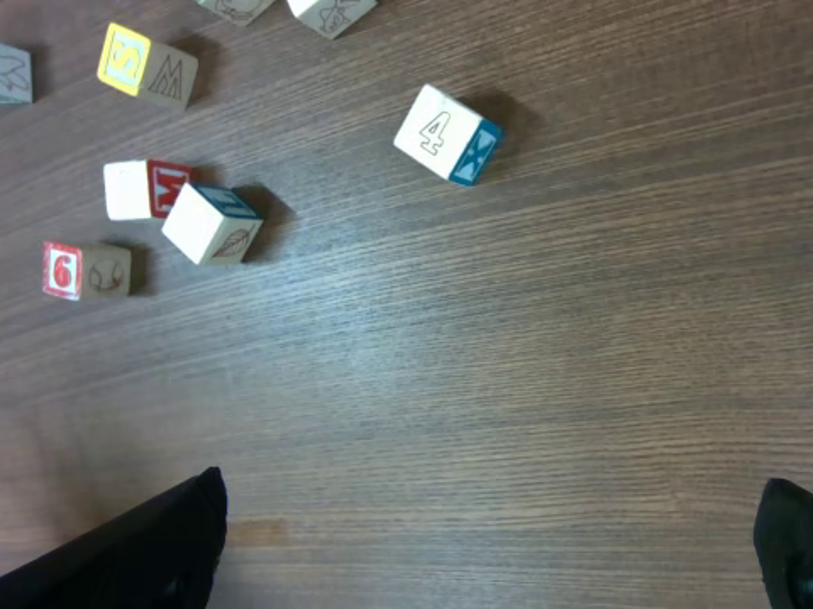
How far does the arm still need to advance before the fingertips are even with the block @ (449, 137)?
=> 16.5 centimeters
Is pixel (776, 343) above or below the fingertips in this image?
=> above
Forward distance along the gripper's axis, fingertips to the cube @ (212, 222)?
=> 18.8 centimeters
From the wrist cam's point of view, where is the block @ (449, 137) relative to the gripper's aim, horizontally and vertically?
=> 1.8 centimeters left and 3.9 centimeters up
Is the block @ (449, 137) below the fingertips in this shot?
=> no
